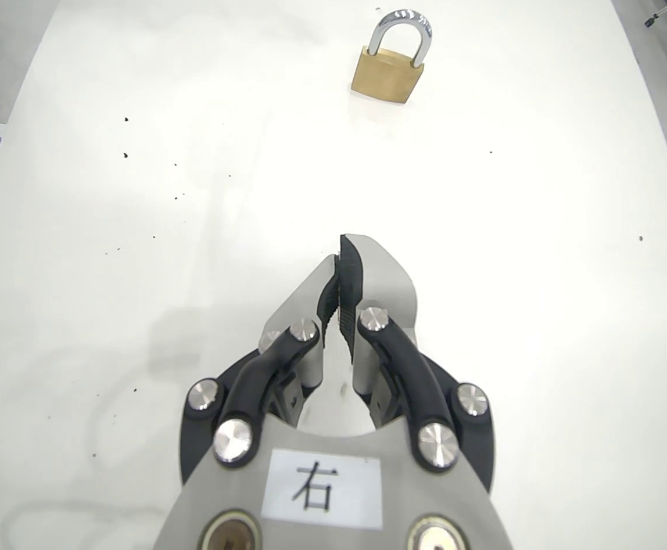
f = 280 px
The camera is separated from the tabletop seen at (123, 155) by 17.1 cm.
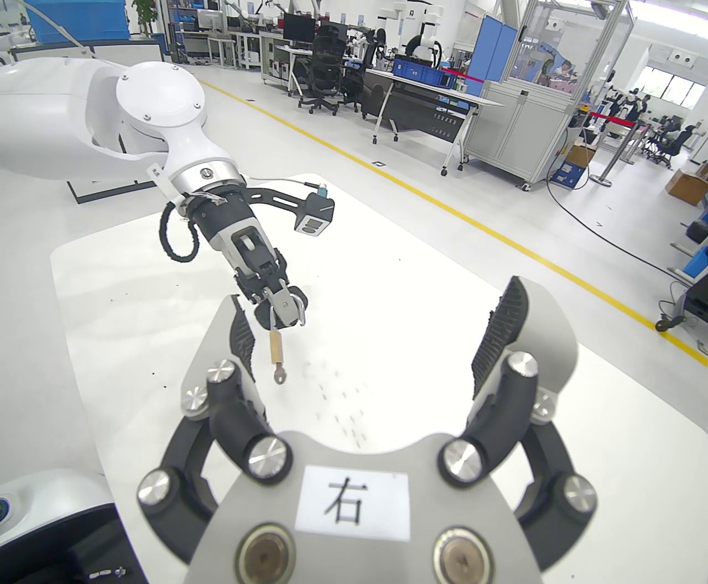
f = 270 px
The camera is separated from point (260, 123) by 327.2 cm.
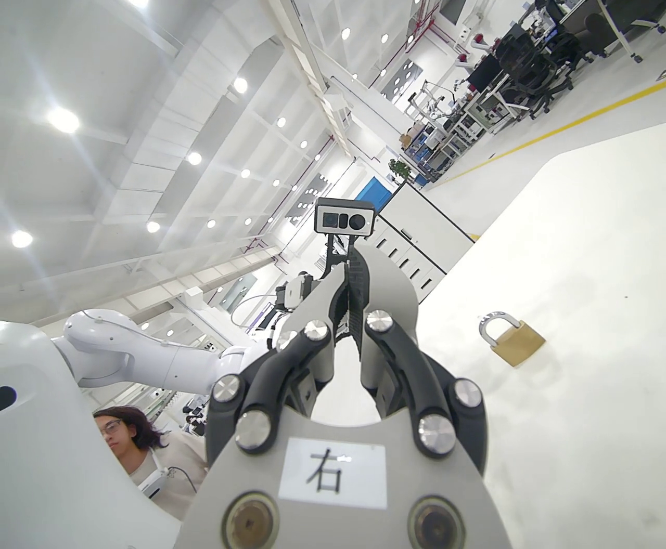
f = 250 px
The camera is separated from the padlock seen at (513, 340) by 25.5 cm.
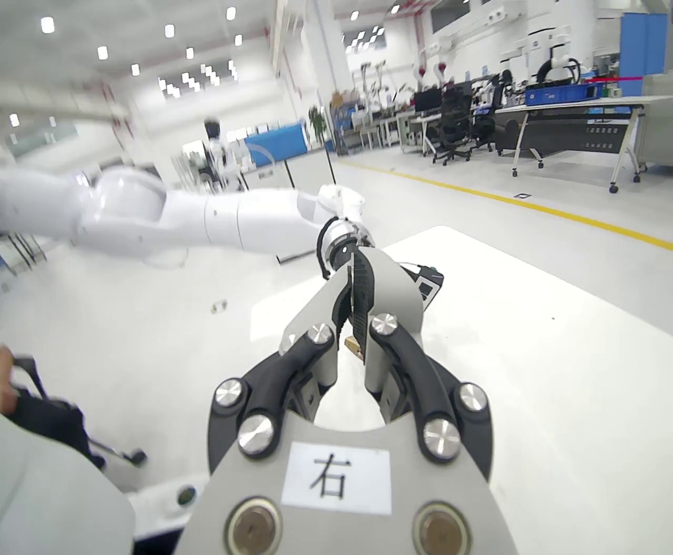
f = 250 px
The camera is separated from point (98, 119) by 459.2 cm.
